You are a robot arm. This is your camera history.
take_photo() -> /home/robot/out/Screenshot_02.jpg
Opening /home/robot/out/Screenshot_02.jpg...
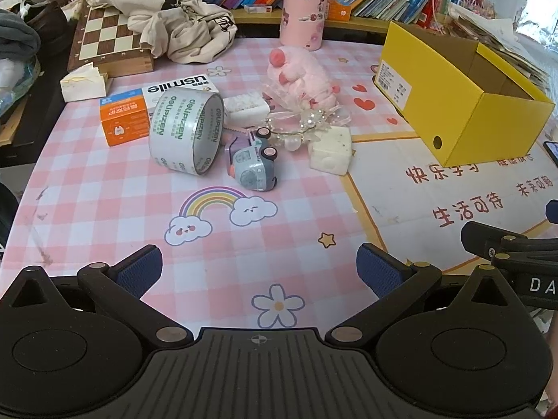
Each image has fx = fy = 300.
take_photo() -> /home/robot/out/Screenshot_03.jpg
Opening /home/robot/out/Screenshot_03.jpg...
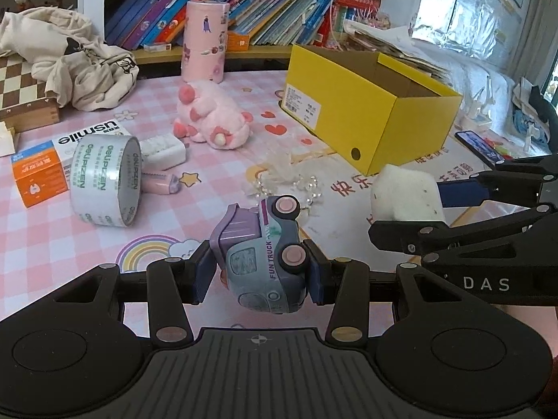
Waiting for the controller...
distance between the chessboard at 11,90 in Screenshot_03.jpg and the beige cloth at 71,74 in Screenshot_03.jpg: 106 millimetres
